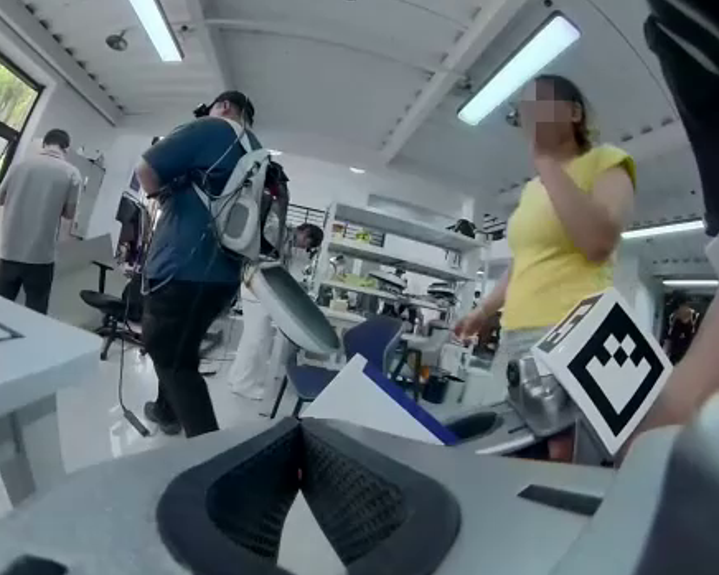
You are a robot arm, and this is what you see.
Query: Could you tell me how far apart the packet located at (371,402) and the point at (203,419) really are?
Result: 2.9 feet
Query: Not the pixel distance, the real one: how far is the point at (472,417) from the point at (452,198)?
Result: 12.9 feet
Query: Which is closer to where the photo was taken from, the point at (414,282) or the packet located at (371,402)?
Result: The packet located at (371,402)
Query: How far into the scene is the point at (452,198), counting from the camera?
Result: 11.9 feet
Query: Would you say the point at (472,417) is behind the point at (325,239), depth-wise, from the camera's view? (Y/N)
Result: N
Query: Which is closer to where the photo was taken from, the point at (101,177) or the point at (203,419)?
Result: The point at (203,419)
